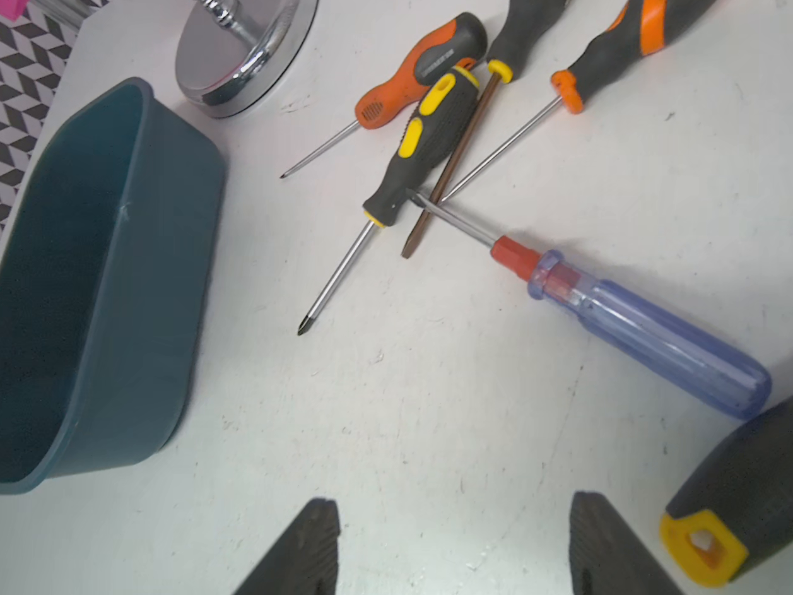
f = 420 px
Can you tell how far the blue-handled screwdriver at (641, 332) is from the camera? [centimetres] 14.0 cm
Does the ray from the fingers go within 4.8 cm of the blue-handled screwdriver at (641, 332)? no
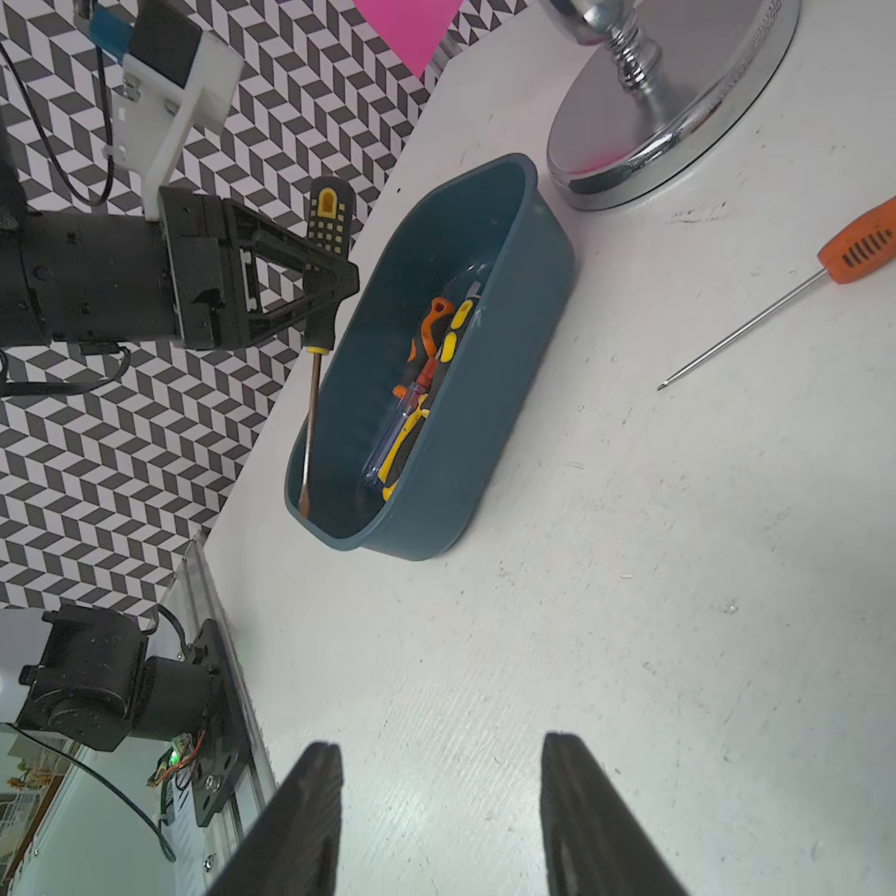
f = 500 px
Can you tell how far the teal storage box at (523, 256) is from the camera? [centimetres] 26.4 cm
Does the ray from the fingers go within 4 cm of the teal storage box at (523, 256)? no
